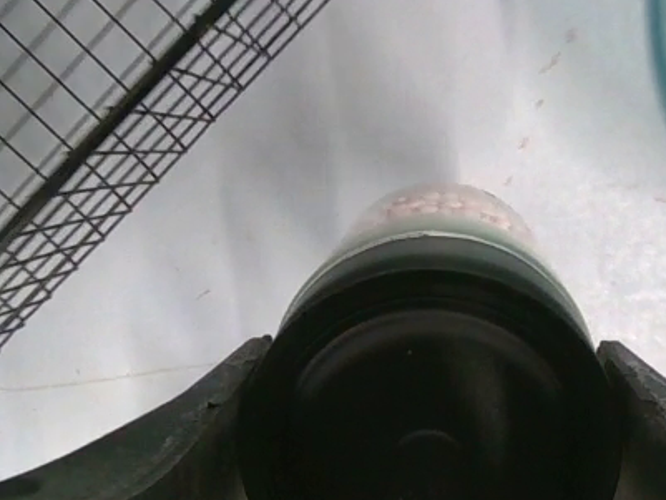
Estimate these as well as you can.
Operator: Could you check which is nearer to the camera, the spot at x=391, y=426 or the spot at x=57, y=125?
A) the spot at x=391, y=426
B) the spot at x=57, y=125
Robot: A
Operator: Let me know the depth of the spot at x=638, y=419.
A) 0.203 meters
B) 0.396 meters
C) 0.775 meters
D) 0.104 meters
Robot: D
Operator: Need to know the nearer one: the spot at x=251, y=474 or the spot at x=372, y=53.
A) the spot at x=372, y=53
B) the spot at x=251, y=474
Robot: B
